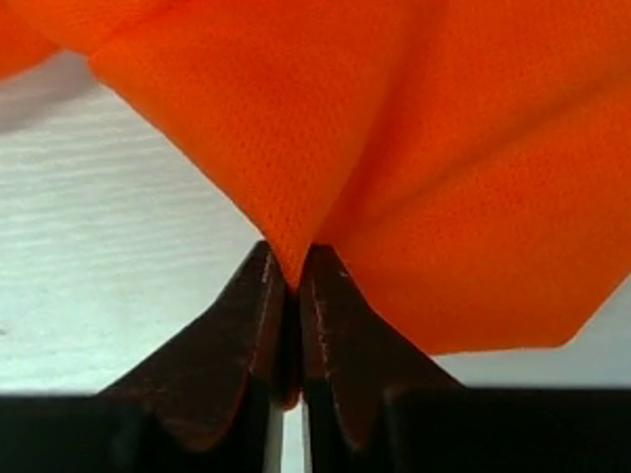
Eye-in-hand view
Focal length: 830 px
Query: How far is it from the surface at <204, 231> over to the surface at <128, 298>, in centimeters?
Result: 2.3 cm
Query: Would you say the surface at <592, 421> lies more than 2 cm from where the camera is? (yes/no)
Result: yes
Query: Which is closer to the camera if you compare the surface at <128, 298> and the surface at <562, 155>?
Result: the surface at <562, 155>
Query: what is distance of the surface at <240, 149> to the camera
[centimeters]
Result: 14.4 cm
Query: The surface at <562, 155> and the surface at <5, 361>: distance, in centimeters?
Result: 12.9 cm
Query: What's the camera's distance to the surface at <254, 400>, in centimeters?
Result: 8.7 cm
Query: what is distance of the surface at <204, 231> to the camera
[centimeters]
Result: 18.4 cm
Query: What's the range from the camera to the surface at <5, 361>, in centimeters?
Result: 18.9 cm
